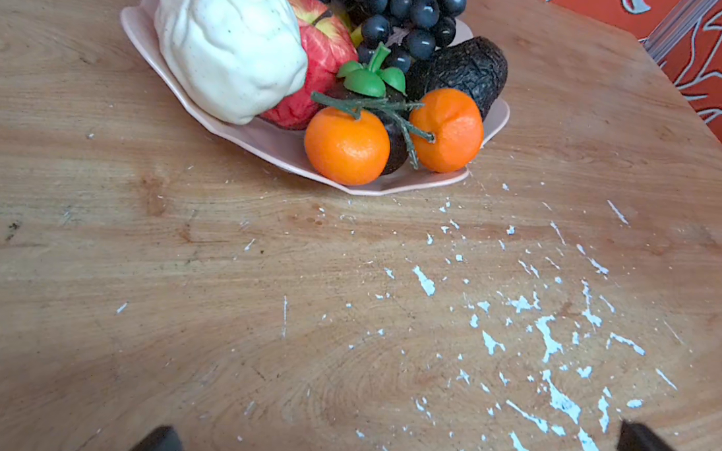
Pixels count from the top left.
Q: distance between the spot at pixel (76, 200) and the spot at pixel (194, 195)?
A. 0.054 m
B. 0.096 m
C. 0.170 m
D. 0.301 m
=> A
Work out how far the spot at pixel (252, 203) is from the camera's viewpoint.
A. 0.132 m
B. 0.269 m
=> B
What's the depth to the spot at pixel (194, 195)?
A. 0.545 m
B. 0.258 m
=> B
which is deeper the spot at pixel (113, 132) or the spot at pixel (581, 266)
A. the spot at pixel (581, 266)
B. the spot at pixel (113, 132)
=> A
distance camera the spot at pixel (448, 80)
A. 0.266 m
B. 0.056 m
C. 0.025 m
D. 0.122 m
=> A
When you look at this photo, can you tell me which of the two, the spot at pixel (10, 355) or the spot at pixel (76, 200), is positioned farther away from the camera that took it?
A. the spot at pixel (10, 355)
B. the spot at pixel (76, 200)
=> B
